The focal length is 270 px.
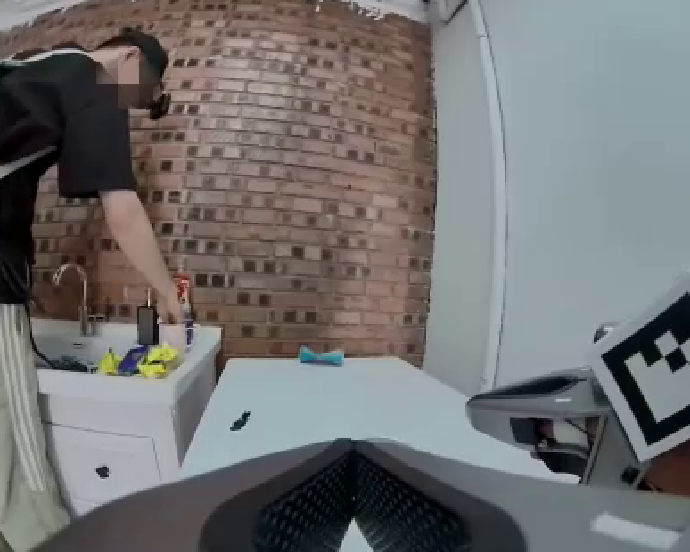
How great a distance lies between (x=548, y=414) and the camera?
5.00 inches

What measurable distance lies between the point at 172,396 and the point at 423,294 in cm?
96.8

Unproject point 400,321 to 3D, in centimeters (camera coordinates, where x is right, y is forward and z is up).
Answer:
(23.0, 108.9, -18.7)

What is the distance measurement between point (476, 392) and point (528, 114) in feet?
2.923

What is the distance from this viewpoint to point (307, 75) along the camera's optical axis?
1016 millimetres

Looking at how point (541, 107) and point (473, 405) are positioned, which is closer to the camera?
point (473, 405)

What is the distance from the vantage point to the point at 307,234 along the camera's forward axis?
39.46 inches

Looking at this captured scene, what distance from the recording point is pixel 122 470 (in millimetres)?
414

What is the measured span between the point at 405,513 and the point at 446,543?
0.019 metres

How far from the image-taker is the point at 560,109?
0.553m

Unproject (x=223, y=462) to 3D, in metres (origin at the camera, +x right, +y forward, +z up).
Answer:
(-0.172, 0.303, -0.255)

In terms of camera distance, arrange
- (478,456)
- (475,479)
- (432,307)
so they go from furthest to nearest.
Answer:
(432,307) > (478,456) > (475,479)

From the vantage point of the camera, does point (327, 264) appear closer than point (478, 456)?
No

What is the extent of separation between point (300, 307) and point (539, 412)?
2.968ft

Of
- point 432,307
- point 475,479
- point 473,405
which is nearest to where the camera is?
point 475,479

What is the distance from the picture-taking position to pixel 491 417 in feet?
0.555

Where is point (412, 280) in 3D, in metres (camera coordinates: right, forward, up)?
(0.283, 1.105, -0.016)

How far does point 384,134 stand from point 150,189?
37.09 inches

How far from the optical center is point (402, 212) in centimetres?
109.9

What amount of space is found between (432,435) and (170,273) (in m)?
0.959

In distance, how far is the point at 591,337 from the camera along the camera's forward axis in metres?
0.462

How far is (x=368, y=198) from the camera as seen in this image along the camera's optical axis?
1064mm
